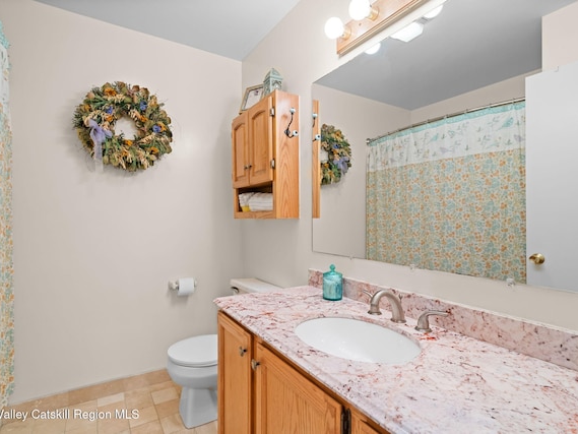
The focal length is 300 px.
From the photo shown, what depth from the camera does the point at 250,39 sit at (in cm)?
226

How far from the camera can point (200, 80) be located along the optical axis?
94.3 inches

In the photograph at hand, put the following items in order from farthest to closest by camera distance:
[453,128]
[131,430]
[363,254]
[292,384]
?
[131,430], [363,254], [453,128], [292,384]

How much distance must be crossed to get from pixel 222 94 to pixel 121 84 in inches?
31.0

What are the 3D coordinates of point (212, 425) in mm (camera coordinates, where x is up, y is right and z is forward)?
(-1250, -460, 1779)

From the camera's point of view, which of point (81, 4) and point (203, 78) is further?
point (203, 78)

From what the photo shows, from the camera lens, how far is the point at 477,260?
102 cm

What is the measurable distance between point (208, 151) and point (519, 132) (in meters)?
2.04

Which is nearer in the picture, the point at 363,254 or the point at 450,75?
the point at 450,75

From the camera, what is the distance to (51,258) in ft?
6.13

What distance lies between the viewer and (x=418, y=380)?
2.36ft

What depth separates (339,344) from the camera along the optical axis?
1174mm

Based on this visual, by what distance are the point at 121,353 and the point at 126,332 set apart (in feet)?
0.46

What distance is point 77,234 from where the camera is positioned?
1.95 metres

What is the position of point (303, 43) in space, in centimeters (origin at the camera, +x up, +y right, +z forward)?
(106, 8, 184)

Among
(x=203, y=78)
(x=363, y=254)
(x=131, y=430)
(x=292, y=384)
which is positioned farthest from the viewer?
(x=203, y=78)

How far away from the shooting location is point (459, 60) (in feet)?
3.55

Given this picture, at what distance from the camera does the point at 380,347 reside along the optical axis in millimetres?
1104

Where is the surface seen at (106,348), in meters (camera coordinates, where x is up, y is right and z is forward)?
(-0.92, -1.28, 2.03)

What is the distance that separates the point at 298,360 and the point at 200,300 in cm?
175

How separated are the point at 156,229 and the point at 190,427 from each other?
1.31m

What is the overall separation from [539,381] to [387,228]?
699mm

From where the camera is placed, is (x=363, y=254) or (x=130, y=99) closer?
(x=363, y=254)
